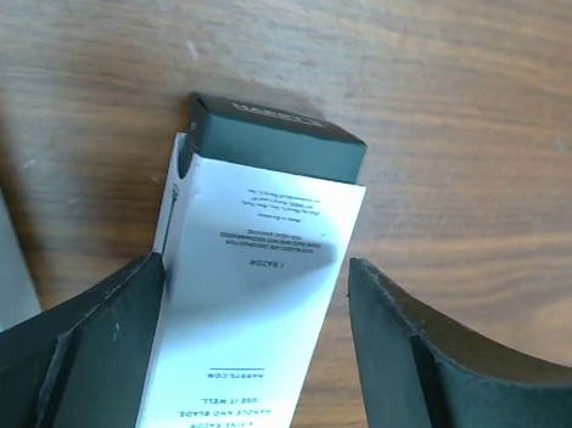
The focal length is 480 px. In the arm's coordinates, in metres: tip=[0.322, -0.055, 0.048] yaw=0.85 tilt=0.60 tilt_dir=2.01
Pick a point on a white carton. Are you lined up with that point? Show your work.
White carton: pixel (252, 241)
Spot straight below the gripper: (254, 265)
Gap right in the picture ≈ -0.001 m
Gap up in the picture ≈ 0.009 m
Picture right, in the arm's axes = (cos(yaw), sin(yaw)) = (cos(0.85), sin(0.85)) = (0.660, 0.751)
Picture up, in the arm's axes = (-sin(yaw), cos(yaw)) = (-0.751, 0.660)
Move = gap right × picture right + gap up × picture up = -0.001 × (0.660, 0.751) + 0.009 × (-0.751, 0.660) = (-0.007, 0.005) m
Goal = tip + move = (0.322, -0.055) + (-0.007, 0.005) = (0.315, -0.050) m
Distance to move = √((-0.007)² + 0.005²) = 0.009 m
Lined up (within 0.02 m)? 0.009 < 0.02, so yes
